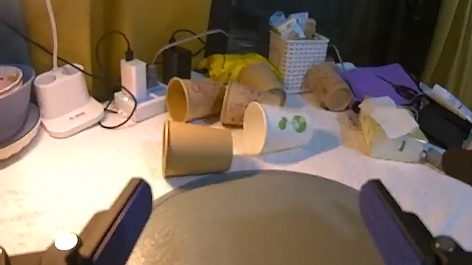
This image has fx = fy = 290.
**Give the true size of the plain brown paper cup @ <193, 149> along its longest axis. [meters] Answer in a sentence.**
The length of the plain brown paper cup @ <193, 149> is about 0.08 m.

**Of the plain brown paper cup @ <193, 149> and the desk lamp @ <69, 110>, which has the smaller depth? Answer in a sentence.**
Of the two, the plain brown paper cup @ <193, 149> and the desk lamp @ <69, 110>, the one nearest the camera is the plain brown paper cup.

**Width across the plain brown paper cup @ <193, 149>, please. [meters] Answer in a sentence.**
The true width of the plain brown paper cup @ <193, 149> is 0.06 m.

